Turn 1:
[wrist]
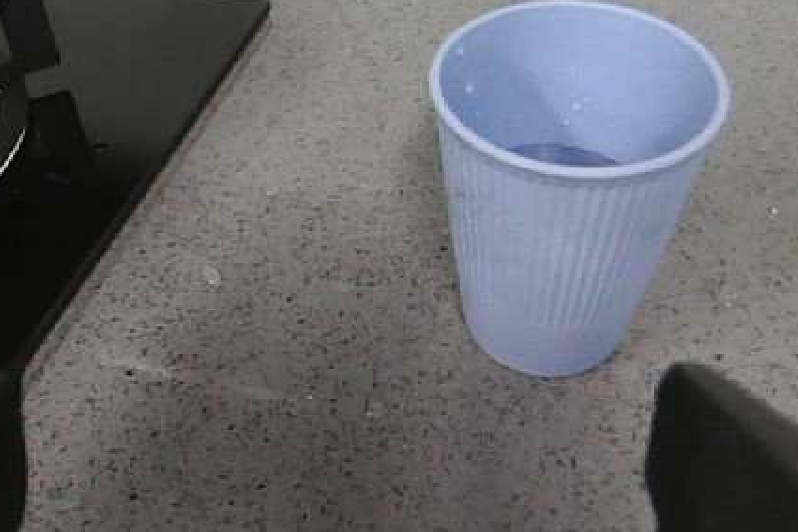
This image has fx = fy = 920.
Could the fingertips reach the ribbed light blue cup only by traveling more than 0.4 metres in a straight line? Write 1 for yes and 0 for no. 0
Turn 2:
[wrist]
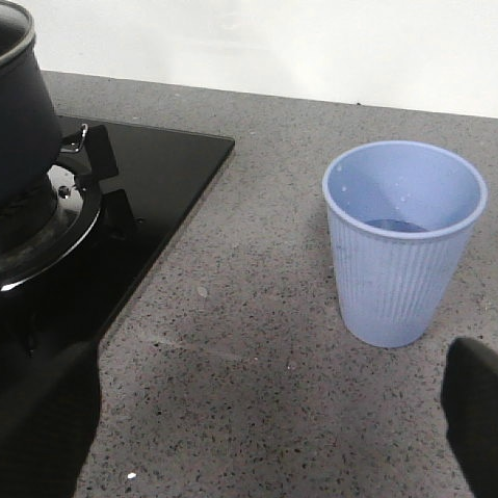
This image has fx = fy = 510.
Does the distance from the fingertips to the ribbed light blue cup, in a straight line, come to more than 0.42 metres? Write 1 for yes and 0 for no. 0
